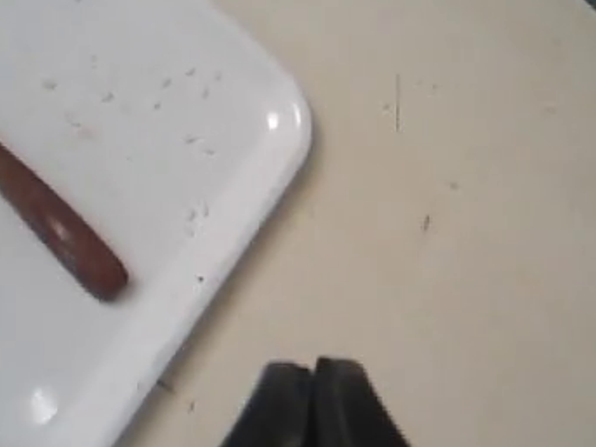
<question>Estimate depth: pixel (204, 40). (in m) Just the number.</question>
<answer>0.338</answer>
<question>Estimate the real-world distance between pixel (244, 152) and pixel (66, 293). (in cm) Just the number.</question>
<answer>8.8</answer>
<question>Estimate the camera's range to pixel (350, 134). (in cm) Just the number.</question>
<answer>36.6</answer>
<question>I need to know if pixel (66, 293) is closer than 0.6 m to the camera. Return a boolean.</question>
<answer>True</answer>
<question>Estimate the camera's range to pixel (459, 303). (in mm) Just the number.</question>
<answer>375</answer>
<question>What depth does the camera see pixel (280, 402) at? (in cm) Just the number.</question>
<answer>10.1</answer>
